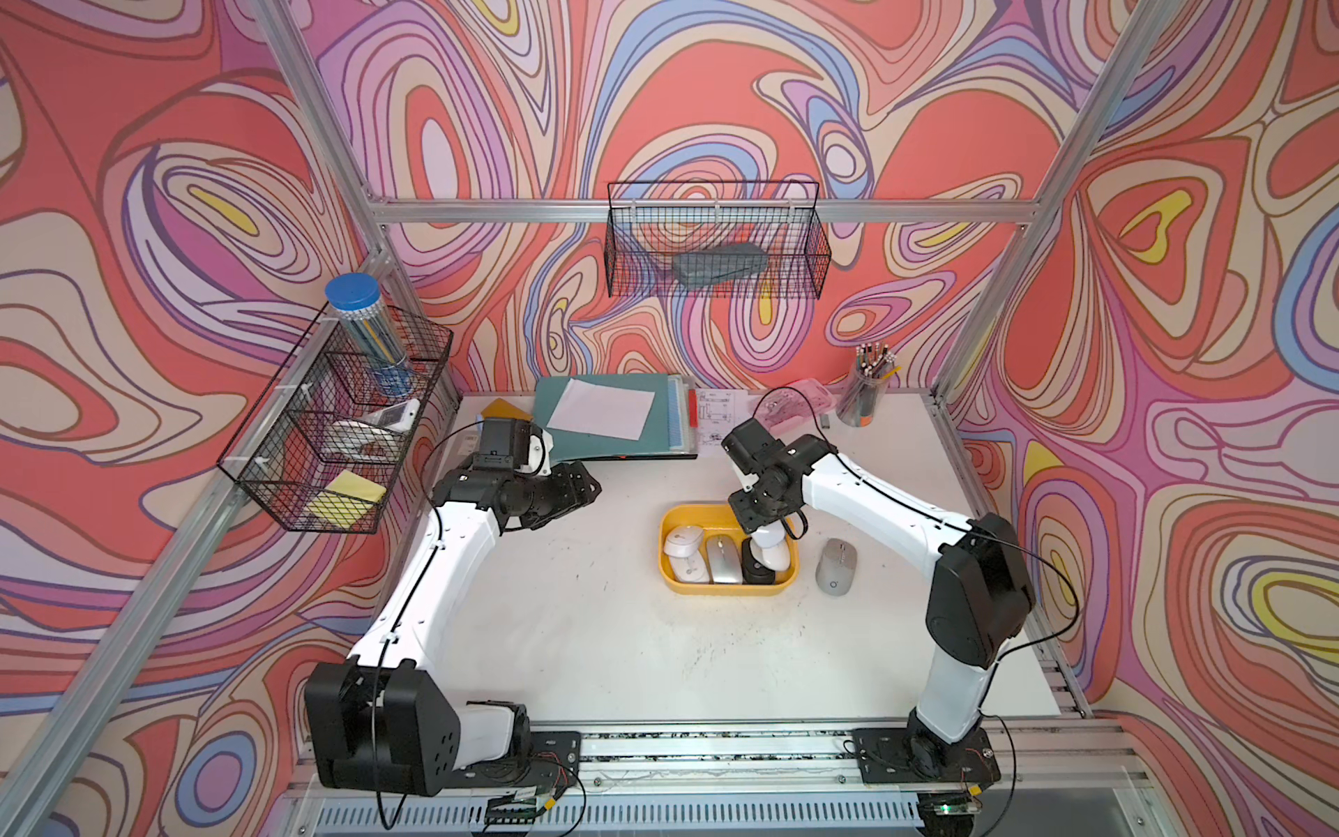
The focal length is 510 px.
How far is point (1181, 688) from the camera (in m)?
0.68
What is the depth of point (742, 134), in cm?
84.8
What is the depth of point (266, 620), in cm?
70.1
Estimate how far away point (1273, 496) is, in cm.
56.4
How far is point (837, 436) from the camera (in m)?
1.17
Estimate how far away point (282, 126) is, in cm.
73.3
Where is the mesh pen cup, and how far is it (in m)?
(858, 405), 1.140 m
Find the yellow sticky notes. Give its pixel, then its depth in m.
(349, 497), 0.640 m
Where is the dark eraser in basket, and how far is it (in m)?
(694, 268), 0.904 m
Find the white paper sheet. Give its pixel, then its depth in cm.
(590, 408), 116.6 cm
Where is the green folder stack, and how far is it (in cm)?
(669, 429), 112.4 cm
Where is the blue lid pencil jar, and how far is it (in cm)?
(364, 314), 72.4 cm
